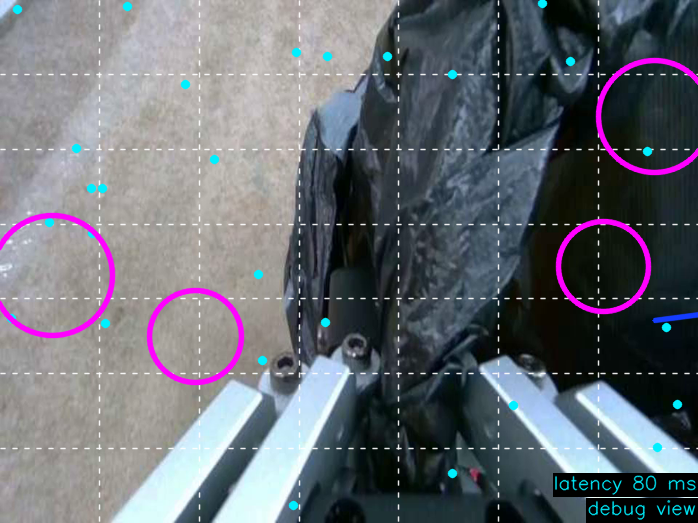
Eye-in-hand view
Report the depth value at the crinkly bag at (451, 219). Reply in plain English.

The distance between the lens and the crinkly bag at (451, 219) is 86 mm.

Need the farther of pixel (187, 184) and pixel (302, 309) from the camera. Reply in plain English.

For pixel (187, 184) versus pixel (302, 309), the deeper object is pixel (187, 184).

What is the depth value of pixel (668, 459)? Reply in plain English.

From the lens, pixel (668, 459) is about 65 mm away.

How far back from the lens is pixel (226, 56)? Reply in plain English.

Pixel (226, 56) lies at roughly 611 mm from the camera.

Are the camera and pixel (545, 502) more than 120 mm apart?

No

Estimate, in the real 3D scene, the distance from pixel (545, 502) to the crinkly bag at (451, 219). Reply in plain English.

distance from pixel (545, 502) to the crinkly bag at (451, 219) is roughly 49 mm

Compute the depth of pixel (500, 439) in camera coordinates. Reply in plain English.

The distance from the camera to pixel (500, 439) comes out to 82 mm.

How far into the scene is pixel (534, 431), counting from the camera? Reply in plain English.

Pixel (534, 431) has a depth from the camera of 71 mm.

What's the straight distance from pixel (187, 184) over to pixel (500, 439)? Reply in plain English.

In the real scene, pixel (187, 184) and pixel (500, 439) are separated by 502 mm, point to point.

